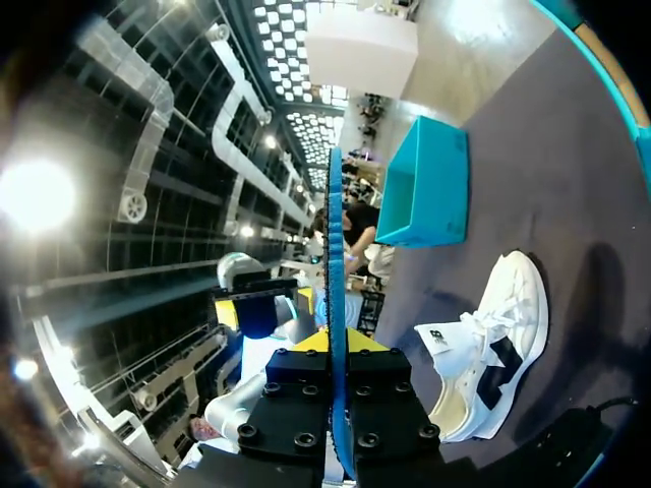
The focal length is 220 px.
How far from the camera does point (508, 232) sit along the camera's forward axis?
0.28 metres

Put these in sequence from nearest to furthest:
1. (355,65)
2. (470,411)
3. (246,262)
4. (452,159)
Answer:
(470,411) → (246,262) → (452,159) → (355,65)

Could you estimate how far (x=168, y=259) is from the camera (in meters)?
4.00

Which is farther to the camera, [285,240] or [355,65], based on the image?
[285,240]

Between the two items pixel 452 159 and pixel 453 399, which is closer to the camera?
pixel 453 399

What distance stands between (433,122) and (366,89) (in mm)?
5917

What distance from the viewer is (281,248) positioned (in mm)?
7689

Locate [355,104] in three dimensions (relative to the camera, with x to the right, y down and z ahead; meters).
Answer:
(0.534, -4.938, 6.049)

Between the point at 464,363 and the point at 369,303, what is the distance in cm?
351.2

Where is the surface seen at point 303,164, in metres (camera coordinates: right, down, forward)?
(-1.366, -3.239, 7.583)

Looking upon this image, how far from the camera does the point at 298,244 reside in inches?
299.78

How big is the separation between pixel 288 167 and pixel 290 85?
312.7cm

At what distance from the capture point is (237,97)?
444.7 centimetres

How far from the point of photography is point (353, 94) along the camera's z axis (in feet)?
18.84

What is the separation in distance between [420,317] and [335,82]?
624.8 centimetres

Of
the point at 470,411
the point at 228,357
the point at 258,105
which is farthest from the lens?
the point at 228,357

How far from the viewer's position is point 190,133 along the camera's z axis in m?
3.64

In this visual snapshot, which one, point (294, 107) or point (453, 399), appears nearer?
point (453, 399)

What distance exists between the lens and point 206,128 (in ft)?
13.31

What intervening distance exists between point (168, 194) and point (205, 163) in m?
1.42

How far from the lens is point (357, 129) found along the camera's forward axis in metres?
6.51

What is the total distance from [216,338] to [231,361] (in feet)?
4.59

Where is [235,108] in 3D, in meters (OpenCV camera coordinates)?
(-2.985, -4.054, 4.617)
